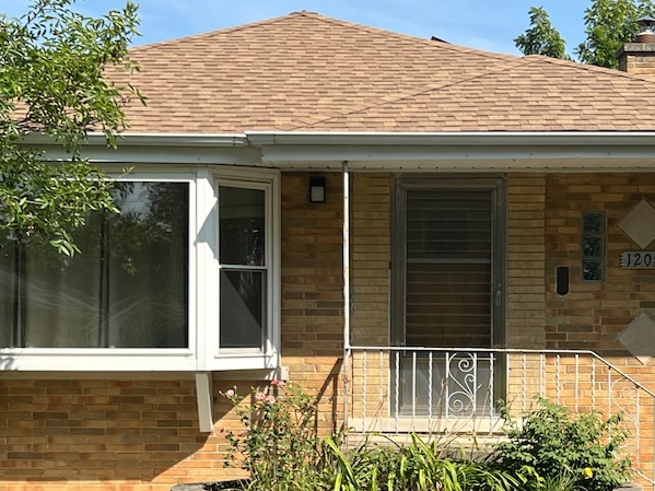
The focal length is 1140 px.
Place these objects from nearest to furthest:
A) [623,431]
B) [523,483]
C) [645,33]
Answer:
[523,483] → [623,431] → [645,33]

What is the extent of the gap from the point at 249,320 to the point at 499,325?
2.20 metres

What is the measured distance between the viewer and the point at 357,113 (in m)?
9.43

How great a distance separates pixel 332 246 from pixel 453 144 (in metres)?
1.51

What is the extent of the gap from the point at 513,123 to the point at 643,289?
75.2 inches

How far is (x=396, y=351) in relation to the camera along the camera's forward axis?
9611 mm

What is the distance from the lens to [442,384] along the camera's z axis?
9.75 m

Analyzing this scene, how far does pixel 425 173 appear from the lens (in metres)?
9.94

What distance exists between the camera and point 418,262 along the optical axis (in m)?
10.1

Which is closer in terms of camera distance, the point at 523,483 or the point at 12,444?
the point at 523,483

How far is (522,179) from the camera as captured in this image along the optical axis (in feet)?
32.1

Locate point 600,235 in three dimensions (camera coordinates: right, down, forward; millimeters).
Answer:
(2330, -83, 9702)

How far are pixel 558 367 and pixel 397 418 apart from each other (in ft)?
4.72

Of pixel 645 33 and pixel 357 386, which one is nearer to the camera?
pixel 357 386

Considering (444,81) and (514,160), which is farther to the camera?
(444,81)

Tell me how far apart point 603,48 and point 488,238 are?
3405cm

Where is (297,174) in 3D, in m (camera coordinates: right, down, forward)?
(-0.25, -0.60, 9.71)

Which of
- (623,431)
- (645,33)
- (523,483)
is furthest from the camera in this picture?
(645,33)

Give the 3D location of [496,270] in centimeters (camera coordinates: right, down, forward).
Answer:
(148, 22, 995)

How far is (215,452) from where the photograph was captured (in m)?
9.49

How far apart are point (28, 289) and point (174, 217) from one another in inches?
51.2

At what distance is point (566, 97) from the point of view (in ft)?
32.2

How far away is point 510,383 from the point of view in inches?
383
